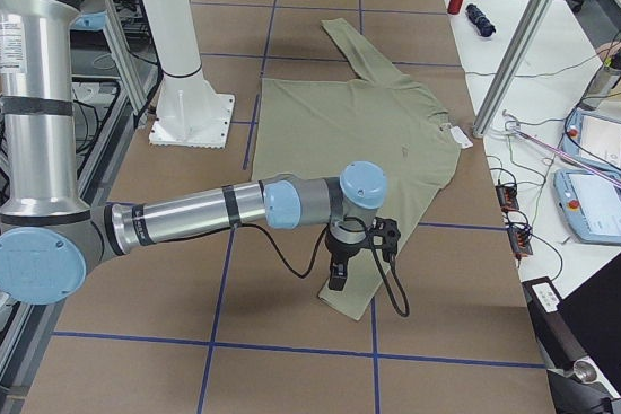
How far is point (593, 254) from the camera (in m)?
1.289
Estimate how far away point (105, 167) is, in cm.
246.1
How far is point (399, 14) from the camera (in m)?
1.904
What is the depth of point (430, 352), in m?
1.008
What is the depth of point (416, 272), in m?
1.134
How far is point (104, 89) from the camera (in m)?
2.717
